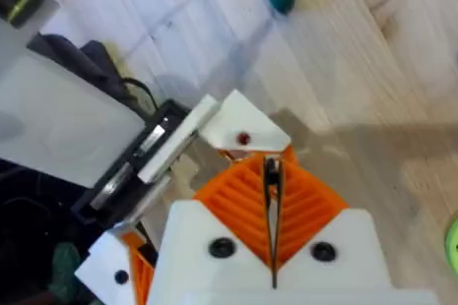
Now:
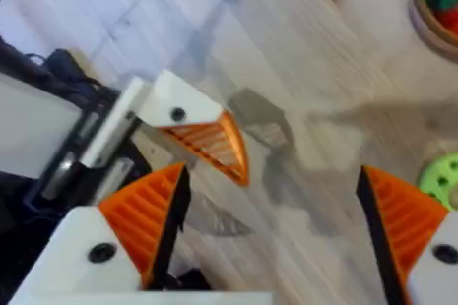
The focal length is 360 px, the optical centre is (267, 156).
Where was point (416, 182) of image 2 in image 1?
[446, 230]
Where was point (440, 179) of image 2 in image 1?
out of view
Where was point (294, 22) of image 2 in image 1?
[342, 51]
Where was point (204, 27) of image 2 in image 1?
[250, 42]
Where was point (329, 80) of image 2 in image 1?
[370, 114]
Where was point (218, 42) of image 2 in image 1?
[261, 59]
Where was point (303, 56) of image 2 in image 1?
[347, 87]
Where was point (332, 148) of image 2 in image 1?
[363, 182]
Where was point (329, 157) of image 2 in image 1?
[358, 192]
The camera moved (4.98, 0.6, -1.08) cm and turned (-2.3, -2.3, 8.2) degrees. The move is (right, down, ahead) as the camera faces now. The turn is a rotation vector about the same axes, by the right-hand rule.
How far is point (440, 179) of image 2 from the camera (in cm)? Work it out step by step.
Match in image 1: out of view, so can't triangulate
Depth by eye ≈ 36.4 cm
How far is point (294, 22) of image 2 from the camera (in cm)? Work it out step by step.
Match in image 1: (342, 51)
Lens distortion: small
With the camera's turn undone = (342, 51) rotated by (2.3, 2.3, -8.2) degrees = (341, 23)
Disparity in x = 341 - 294 = 47 px
Pixels from centre = 341 - 267 = 74 px
Depth = (focal length * move right - pixels from centre * move ahead) / disparity = (360 * 4.98 - 74 * (-1.08)) / 47 = (1792.8 - (-79.92)) / 47 = 1872.72 / 47 = 39.8 cm
